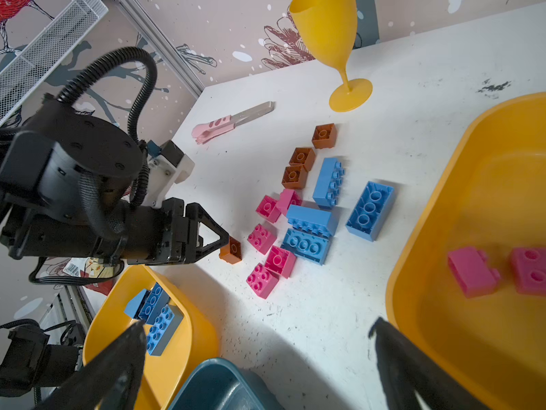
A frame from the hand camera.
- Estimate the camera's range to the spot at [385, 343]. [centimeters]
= 8.8
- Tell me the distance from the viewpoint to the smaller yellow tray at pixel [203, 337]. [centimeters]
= 29.2
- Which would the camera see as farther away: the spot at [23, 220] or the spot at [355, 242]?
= spot at [355, 242]
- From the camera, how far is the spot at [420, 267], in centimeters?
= 22.4
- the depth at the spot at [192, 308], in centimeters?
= 33.7
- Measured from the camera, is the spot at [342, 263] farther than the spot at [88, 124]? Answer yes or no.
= Yes.
